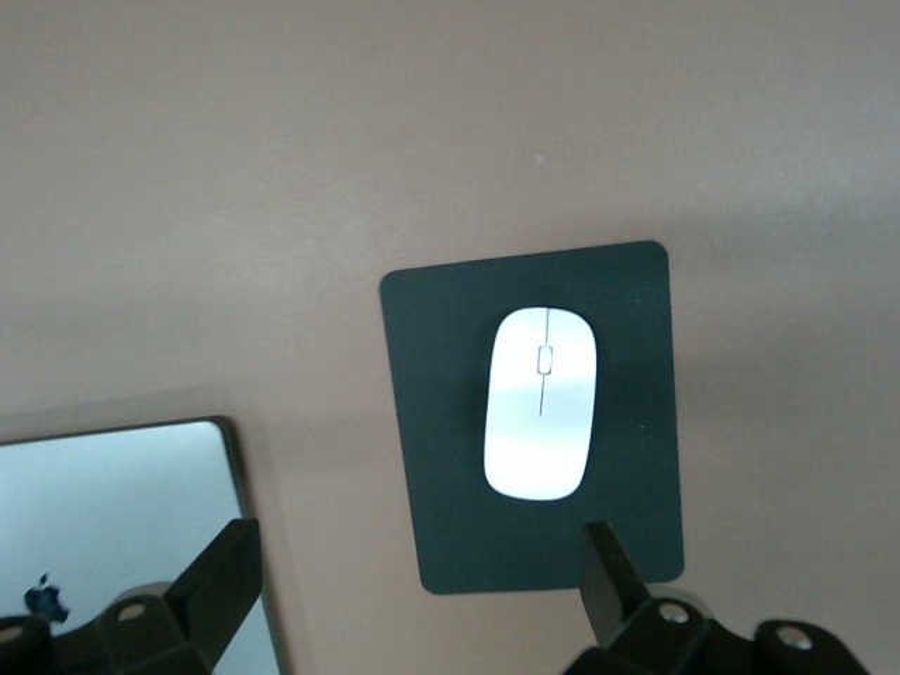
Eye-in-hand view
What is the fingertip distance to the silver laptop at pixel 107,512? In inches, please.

Roughly 11.4 inches.

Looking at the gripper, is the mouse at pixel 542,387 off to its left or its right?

The answer is right.

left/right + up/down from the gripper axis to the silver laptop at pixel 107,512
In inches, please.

It's 8.5 inches to the left and 2.5 inches down in the gripper's frame.

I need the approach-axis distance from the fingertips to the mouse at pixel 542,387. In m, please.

The mouse at pixel 542,387 is 0.135 meters ahead.

